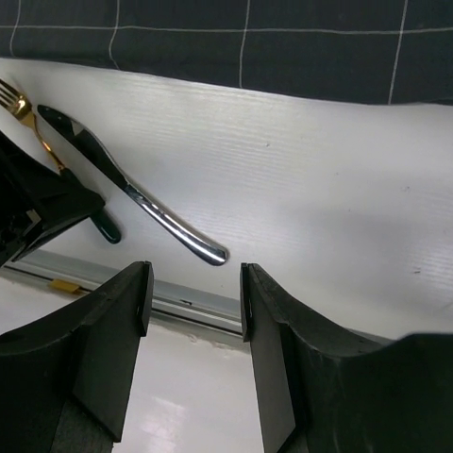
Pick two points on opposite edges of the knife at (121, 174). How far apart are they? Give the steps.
True span ≈ 21.6 cm
Opposite edges: (41, 105), (224, 264)
Span in the image = sqrt((224 - 41)^2 + (264 - 105)^2) = 242 px
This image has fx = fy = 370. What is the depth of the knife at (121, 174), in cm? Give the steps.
Depth = focal length * true span / span in the image = 370 * 21.6 / 242 = 33.0 cm
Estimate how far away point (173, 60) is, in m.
0.27
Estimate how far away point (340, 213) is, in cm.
27.1
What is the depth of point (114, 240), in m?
0.34
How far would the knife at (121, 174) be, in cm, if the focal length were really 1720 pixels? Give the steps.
Depth = focal length * true span / span in the image = 1720 * 21.6 / 242 = 153.5 cm
